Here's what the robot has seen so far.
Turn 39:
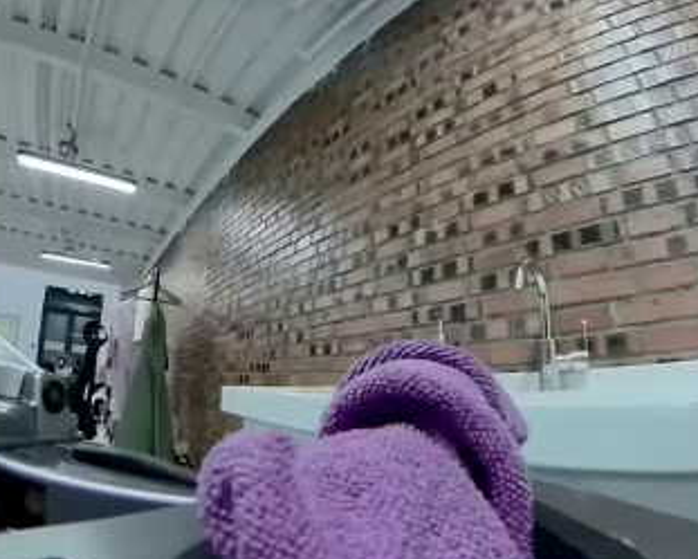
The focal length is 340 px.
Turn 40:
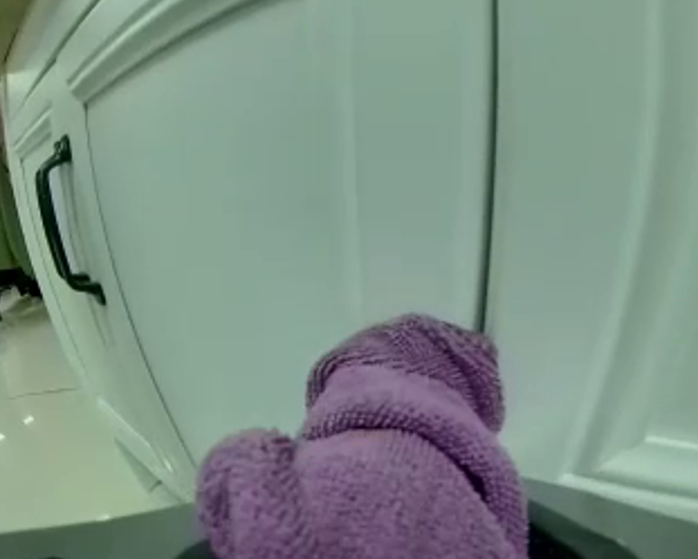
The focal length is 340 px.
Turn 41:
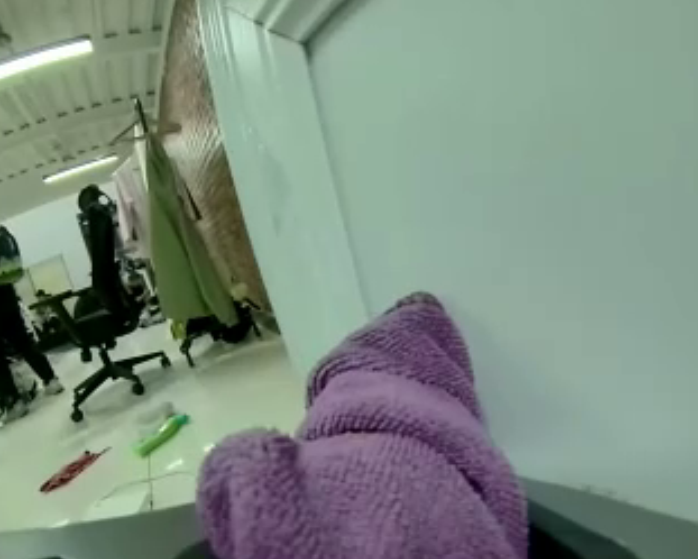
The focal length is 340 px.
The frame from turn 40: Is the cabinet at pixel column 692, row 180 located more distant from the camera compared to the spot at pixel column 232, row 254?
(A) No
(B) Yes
(A)
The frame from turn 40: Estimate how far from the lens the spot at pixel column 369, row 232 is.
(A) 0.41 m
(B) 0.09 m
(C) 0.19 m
(B)
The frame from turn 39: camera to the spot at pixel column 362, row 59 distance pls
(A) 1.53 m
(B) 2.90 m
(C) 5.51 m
(A)
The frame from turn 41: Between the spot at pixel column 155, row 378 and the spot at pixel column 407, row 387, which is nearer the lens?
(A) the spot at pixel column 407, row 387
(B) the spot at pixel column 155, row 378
(A)
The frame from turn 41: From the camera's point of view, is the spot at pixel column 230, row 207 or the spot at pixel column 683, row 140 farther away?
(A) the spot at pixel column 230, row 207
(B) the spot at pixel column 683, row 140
(A)
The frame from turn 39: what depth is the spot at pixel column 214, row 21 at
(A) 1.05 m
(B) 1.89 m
(B)
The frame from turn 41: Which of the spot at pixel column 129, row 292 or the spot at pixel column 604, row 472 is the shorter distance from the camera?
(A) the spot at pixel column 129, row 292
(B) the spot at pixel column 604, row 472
(B)
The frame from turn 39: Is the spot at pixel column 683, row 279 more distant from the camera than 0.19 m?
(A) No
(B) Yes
(B)
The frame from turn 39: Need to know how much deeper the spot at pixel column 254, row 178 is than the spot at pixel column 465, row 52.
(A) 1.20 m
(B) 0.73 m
(A)
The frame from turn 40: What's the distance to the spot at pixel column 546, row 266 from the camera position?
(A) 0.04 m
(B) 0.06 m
(B)
